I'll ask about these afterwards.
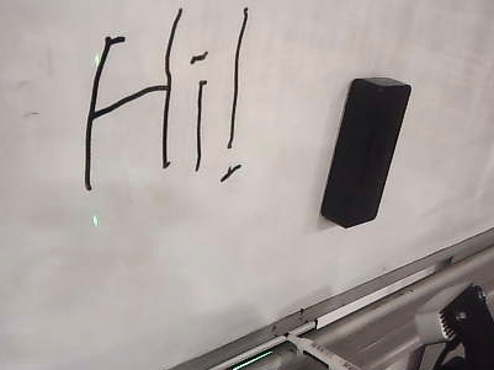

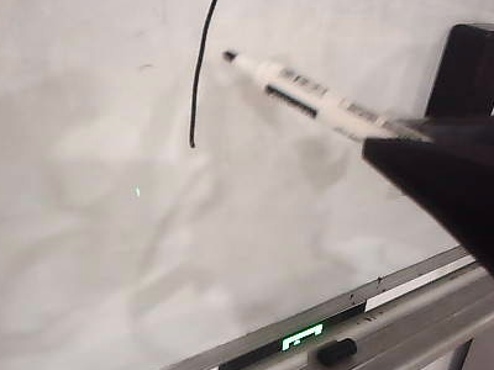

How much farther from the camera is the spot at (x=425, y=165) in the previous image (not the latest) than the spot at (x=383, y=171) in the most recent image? 0.340m
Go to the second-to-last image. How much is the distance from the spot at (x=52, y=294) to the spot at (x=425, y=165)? 0.406m
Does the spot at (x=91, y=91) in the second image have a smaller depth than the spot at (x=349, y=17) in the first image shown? yes
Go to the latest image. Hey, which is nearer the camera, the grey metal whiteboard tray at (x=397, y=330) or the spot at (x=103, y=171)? the spot at (x=103, y=171)
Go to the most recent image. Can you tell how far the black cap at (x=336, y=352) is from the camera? 0.463m
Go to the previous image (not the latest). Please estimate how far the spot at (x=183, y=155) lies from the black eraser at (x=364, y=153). 0.165m
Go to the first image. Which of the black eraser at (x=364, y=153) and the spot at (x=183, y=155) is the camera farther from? the black eraser at (x=364, y=153)
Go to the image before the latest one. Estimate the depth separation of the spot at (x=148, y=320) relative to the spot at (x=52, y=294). 0.064m
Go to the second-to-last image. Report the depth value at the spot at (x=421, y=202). 0.612m
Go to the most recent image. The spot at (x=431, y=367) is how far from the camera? 1.533m
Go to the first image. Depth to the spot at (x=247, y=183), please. 0.403m
